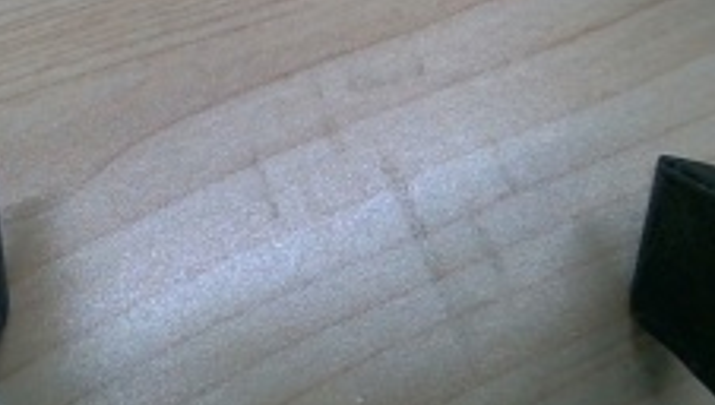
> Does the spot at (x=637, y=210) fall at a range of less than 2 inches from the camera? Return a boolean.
false
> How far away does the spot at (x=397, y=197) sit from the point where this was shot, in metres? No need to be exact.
roughly 0.11 metres
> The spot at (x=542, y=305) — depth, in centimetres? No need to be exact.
roughly 11 centimetres
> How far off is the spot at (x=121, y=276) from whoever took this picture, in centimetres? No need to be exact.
roughly 10 centimetres
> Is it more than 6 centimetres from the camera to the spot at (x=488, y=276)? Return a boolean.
true
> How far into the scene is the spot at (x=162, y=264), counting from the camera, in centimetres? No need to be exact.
roughly 10 centimetres
